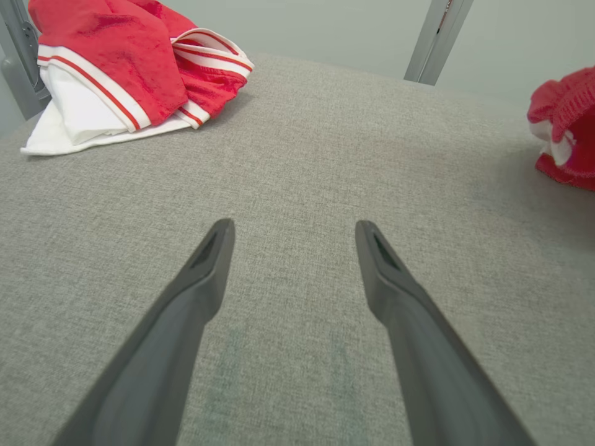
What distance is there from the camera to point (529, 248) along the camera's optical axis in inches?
7.81

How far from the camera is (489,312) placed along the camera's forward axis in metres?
0.167

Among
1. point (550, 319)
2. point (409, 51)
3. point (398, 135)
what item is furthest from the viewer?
point (409, 51)

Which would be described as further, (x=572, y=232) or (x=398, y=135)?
(x=398, y=135)

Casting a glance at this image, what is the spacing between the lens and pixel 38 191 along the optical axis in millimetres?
181

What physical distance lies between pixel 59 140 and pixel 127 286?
5.68 inches

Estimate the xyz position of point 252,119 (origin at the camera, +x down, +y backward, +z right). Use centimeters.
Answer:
(-8.9, -25.8, -3.9)

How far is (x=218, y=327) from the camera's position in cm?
14.4

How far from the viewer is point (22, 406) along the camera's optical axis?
0.115 m

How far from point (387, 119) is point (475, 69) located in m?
0.515

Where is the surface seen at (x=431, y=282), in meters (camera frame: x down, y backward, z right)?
(0.034, -0.173, 0.075)

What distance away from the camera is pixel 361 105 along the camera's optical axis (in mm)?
300

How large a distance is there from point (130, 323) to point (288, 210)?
10.6 cm

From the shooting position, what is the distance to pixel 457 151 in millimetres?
262

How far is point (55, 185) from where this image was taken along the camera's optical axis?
18.5 cm

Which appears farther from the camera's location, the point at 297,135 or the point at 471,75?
the point at 471,75

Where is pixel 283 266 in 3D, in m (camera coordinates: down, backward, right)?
(0.024, -0.168, -0.008)

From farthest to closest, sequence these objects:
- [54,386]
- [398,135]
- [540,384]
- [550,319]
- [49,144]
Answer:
1. [398,135]
2. [49,144]
3. [550,319]
4. [540,384]
5. [54,386]

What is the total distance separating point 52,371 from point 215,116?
19.3 centimetres

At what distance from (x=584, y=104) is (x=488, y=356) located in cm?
17.0

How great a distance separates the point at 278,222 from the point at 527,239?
16.5 cm

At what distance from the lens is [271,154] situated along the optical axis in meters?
0.227

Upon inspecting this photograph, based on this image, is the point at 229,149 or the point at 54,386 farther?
the point at 229,149
